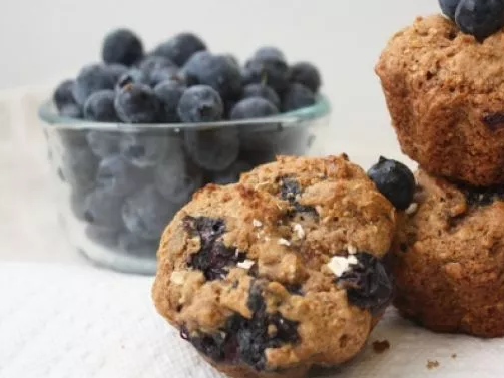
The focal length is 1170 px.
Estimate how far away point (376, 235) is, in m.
0.316
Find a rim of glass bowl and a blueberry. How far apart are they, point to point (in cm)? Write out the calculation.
Rim of glass bowl: at (279, 118), depth ≈ 42.9 cm
Blueberry: at (211, 247), depth ≈ 31.4 cm
Gap in the image plane ≈ 4.3 cm
Depth gap = 42.9 - 31.4 = 11.5 cm
Total distance = √(gap in the image plane² + depth gap²) = √(4.3² + 11.5²) = 12.3 cm
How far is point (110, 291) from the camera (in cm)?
36.9
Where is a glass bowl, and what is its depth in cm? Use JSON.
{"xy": [155, 172], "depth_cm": 41.8}
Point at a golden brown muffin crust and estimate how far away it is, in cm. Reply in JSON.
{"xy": [490, 99], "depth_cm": 31.7}
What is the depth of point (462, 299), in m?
0.331
